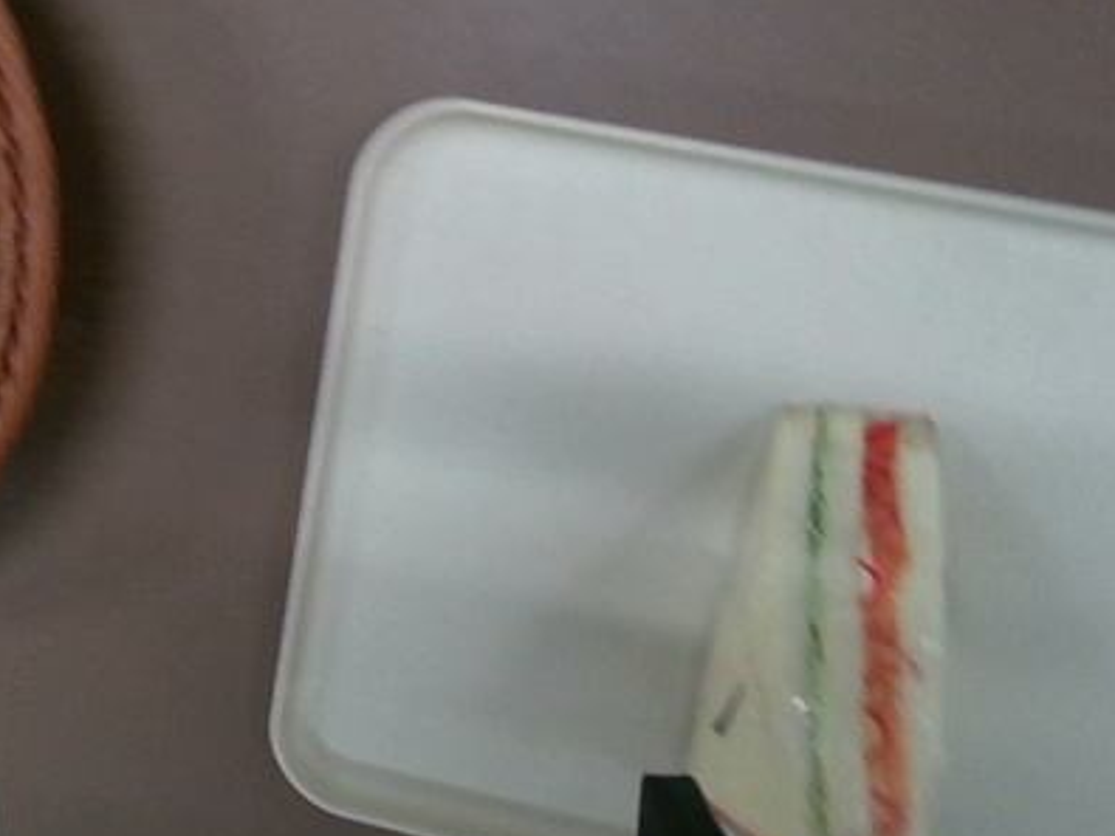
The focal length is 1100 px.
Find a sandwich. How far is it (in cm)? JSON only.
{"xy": [828, 642], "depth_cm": 37.0}
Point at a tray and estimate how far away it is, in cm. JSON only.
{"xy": [512, 368], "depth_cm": 37.6}
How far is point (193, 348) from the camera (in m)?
0.40
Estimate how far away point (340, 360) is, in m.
0.38
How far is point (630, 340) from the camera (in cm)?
36.6
